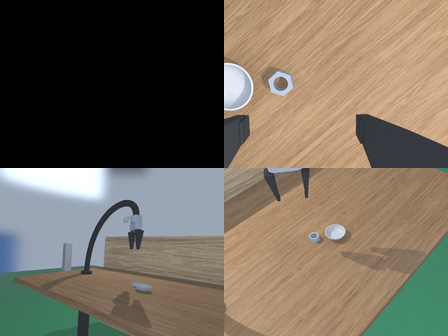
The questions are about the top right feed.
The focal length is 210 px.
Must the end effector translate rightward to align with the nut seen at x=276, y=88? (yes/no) no
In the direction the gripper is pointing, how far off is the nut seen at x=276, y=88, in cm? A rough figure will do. around 20 centimetres
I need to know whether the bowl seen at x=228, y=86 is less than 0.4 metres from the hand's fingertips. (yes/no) yes
